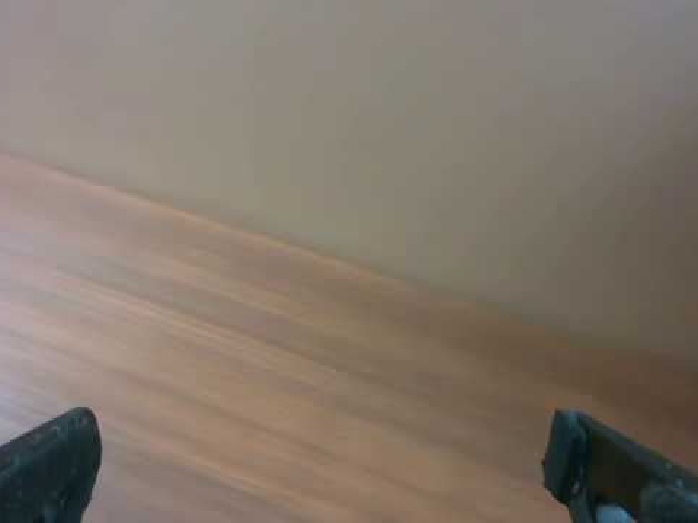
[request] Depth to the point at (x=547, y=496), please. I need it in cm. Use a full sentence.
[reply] The range from the camera to the point at (x=547, y=496) is 35.0 cm.
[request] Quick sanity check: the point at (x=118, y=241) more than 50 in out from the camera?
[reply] Nope.
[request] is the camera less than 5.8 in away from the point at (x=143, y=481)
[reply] Nope.
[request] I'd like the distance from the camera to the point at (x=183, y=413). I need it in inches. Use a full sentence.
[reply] From where the picture was taken, the point at (x=183, y=413) is about 13.1 in away.
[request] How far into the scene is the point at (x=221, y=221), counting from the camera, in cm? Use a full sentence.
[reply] Along the camera's viewing axis, the point at (x=221, y=221) is 66.3 cm out.
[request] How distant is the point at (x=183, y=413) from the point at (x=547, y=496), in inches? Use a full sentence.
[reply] The distance from the point at (x=547, y=496) to the point at (x=183, y=413) is 10.7 in.
